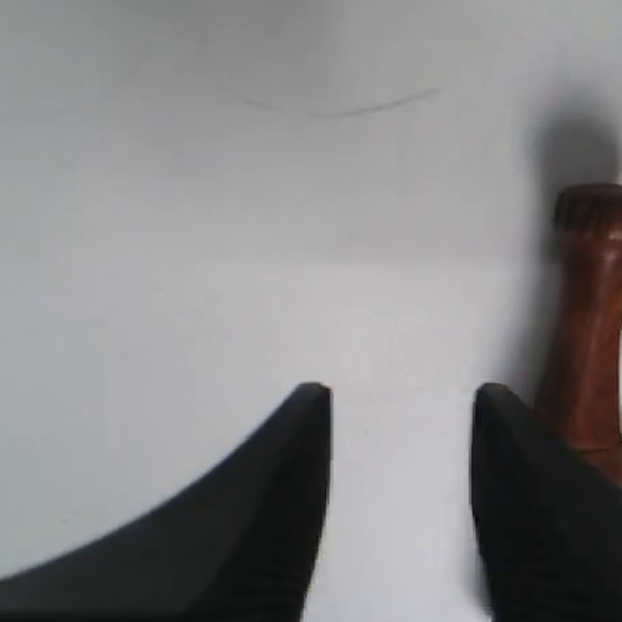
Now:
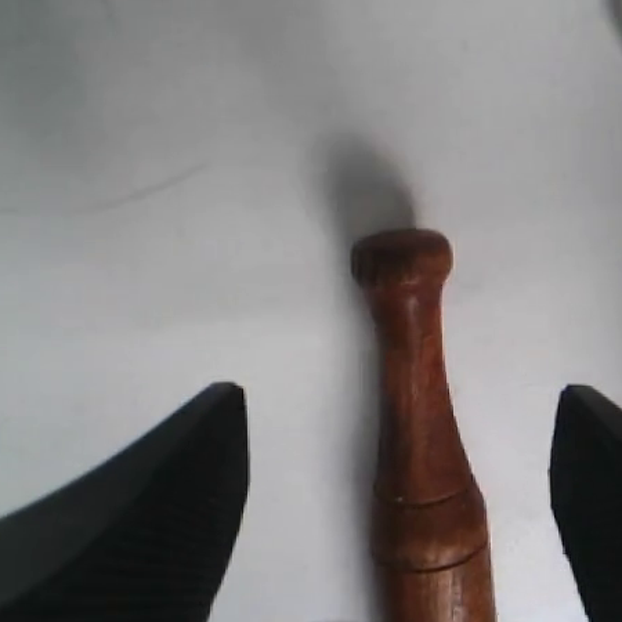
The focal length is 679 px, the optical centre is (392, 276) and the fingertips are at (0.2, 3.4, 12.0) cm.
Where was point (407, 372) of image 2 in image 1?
[589, 324]
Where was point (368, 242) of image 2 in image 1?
[575, 192]
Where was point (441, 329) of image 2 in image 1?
out of view
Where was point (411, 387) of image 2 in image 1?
[590, 340]
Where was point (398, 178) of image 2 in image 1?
[613, 134]
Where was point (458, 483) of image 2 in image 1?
[613, 438]
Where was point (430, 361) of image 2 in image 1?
[614, 318]
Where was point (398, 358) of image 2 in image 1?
[584, 309]
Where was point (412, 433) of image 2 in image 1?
[583, 383]
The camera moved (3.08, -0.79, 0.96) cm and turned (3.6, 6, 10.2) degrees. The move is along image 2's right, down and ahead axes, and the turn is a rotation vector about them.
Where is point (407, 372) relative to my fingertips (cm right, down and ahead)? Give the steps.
In image 1: (589, 324)
Lens distortion: small
With the camera's turn undone = (589, 324) rotated by (-3.6, -6, -10.2) degrees = (524, 336)
Shift in x = 524 - 407 = 117 px
Pixels from centre = 524 - 392 = 132 px
Depth = (focal length · move right - pixels from centre · move ahead) / shift = (679 · 3.08 - 132 · 0.96) / 117 = (2091.32 - 126.72) / 117 = 1964.6 / 117 = 16.8 cm
Right of the camera = (x - centre x) · depth / focal length = (407 - 392) · 16.8 / 679 = 0.4 cm
Down from the camera = (y - centre y) · depth / focal length = (372 - 276) · 16.8 / 679 = 2.4 cm
From the fingertips = (right, down, depth) - fingertips = (0.4, 2.4, 16.8) - (0.2, 3.4, 12.0) = (0.2, -1.0, 4.8) cm
Would closing now pinch that exact spot? no
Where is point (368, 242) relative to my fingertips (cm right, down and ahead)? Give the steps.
In image 1: (575, 192)
Lens distortion: small
With the camera's turn undone = (575, 192) rotated by (-3.6, -6, -10.2) degrees = (487, 212)
Shift in x = 487 - 368 = 119 px
Pixels from centre = 487 - 392 = 95 px
Depth = (focal length · move right - pixels from centre · move ahead) / shift = (679 · 3.08 - 95 · 0.96) / 119 = (2091.32 - 91.2) / 119 = 2000.12 / 119 = 16.8 cm
Right of the camera = (x - centre x) · depth / focal length = (368 - 392) · 16.8 / 679 = -0.6 cm
Down from the camera = (y - centre y) · depth / focal length = (242 - 276) · 16.8 / 679 = -0.8 cm
From the fingertips = (right, down, depth) - fingertips = (-0.6, -0.8, 16.8) - (0.2, 3.4, 12.0) = (-0.8, -4.2, 4.8) cm
Would closing now pinch that exact spot? no
